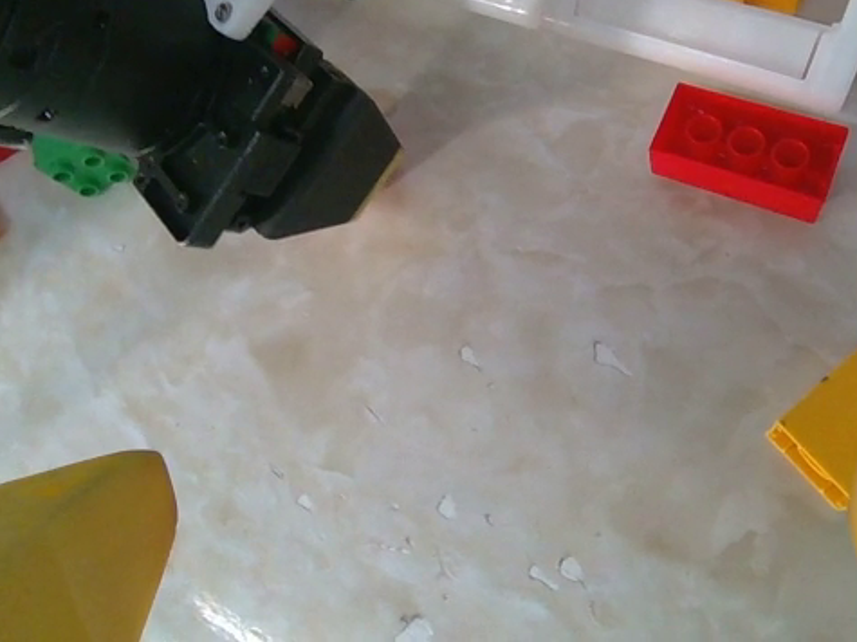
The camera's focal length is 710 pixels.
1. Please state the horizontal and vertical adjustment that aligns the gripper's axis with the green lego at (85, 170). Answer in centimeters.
left: 19.7cm and down: 5.0cm
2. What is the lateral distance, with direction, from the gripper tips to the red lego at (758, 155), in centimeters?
right: 9.0cm
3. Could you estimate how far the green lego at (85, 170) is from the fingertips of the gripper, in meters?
0.313m
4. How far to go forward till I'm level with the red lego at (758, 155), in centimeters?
17.1cm
